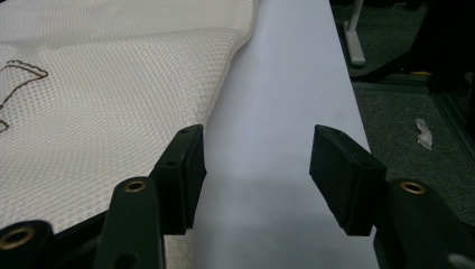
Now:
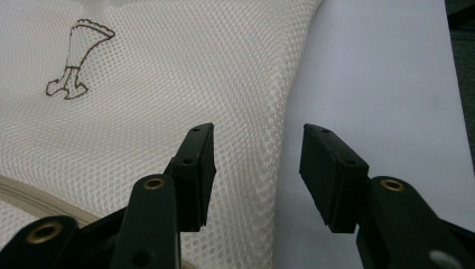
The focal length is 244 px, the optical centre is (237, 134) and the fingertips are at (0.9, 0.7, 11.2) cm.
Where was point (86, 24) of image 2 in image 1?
[16, 64]
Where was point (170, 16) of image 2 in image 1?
[104, 56]
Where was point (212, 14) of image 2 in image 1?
[143, 52]
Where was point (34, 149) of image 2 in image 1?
out of view
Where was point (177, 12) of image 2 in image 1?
[111, 52]
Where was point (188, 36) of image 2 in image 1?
[120, 72]
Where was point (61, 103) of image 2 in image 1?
out of view
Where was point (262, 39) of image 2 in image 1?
[184, 68]
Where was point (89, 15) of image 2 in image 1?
[21, 57]
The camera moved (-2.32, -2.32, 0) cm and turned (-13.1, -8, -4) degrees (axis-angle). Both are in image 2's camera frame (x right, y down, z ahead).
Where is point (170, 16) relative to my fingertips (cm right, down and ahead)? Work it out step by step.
Match in image 1: (104, 56)
Lens distortion: small
With the camera's turn undone = (104, 56) rotated by (13.1, 8, 4) degrees = (142, -13)
Disparity in y = -13 - 16 = -29 px
Pixels from centre = -13 - 134 = -147 px
Depth = (focal length * move down - pixels from centre * move ahead) / disparity = (244 * (-2.32) - (-147) * 0) / (-29) = (-566.08 - 0) / (-29) = -566.08 / (-29) = 19.5 cm
Right of the camera = (x - centre x) * depth / focal length = (170 - 237) * 19.5 / 244 = -5.4 cm
Down from the camera = (y - centre y) * depth / focal length = (16 - 134) * 19.5 / 244 = -9.4 cm
From the fingertips = (right, down, depth) - fingertips = (-5.4, -9.4, 19.5) - (0.9, 0.7, 11.2) = (-6.3, -10.1, 8.3) cm
Is that point where the fingertips would close? no
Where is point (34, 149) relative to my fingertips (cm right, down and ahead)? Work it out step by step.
Match in image 1: out of view, so can't triangulate
Depth by eye ~ 17.1 cm
Right of the camera ~ -14.4 cm
Down from the camera ~ 1.1 cm
From the fingertips = (right, down, depth) - fingertips = (-14.4, 1.1, 17.1) - (0.9, 0.7, 11.2) = (-15.3, 0.4, 5.9) cm
Is that point where the fingertips would close? no
